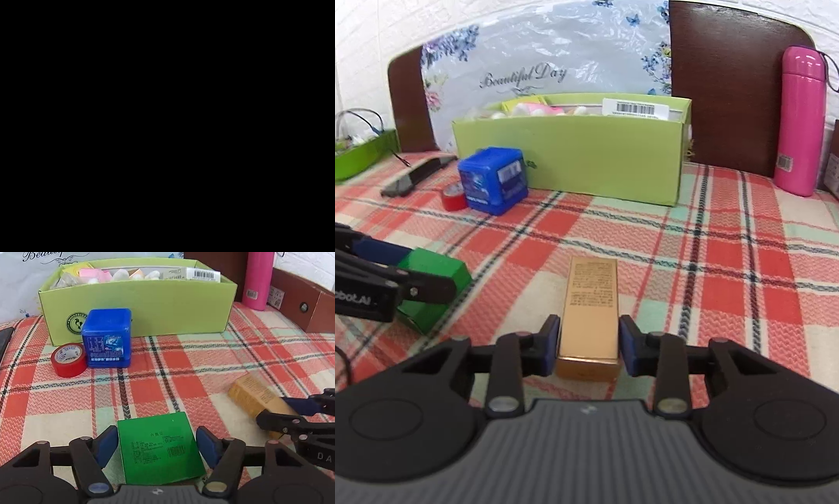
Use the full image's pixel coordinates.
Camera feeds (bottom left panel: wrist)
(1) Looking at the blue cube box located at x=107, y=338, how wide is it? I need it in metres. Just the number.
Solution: 0.054
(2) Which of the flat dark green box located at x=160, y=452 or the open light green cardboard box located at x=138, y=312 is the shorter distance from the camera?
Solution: flat dark green box
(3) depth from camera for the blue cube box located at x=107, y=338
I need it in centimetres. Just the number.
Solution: 20.9
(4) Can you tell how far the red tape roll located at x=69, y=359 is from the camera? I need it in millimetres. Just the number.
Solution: 222
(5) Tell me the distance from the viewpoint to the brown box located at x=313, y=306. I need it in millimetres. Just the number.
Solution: 326
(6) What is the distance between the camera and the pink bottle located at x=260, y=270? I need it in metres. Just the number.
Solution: 0.359
